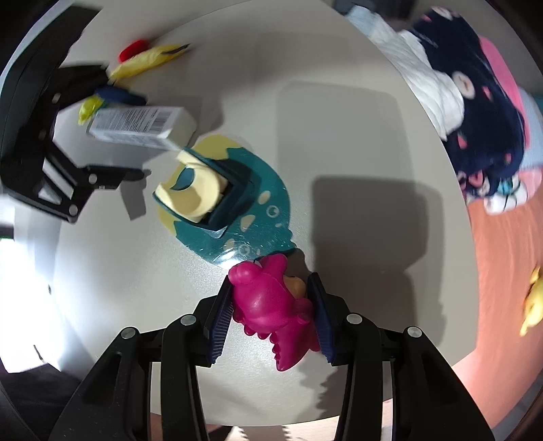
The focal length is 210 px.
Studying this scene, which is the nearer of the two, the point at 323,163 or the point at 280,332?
the point at 280,332

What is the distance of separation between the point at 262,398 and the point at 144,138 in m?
0.228

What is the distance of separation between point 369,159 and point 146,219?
0.177m

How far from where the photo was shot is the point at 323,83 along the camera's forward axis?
5.30 inches

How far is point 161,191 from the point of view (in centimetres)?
9.5

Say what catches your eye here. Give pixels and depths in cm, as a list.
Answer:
- magenta toy creature (268, 302): 9.1 cm

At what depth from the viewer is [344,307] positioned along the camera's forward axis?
0.274ft

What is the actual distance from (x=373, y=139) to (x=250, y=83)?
0.110 meters

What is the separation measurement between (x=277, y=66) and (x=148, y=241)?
18.5cm

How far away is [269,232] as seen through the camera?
0.134 metres

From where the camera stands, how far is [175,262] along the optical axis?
14.3cm

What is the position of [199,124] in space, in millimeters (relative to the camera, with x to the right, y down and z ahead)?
(-58, -85, 148)

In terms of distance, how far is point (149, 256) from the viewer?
147 mm

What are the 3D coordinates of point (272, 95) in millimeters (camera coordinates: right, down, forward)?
(1, -104, 140)

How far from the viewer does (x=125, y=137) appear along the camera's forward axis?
14.1 cm

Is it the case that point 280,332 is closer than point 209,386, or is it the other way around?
point 280,332

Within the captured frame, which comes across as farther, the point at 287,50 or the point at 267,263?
the point at 287,50

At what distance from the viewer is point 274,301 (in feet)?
0.298
